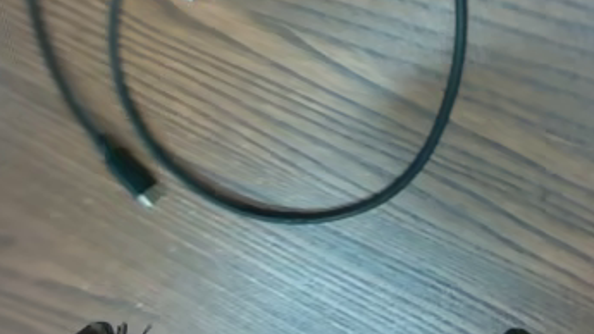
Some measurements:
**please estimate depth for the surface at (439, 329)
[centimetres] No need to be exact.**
24 centimetres

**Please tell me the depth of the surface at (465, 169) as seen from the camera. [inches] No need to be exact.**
8 inches

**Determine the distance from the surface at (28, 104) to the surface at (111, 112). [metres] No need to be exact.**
0.05 metres

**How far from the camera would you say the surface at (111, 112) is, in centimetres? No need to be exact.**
26 centimetres

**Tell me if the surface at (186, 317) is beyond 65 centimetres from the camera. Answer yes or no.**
No

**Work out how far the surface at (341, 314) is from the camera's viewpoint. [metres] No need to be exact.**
0.25 metres

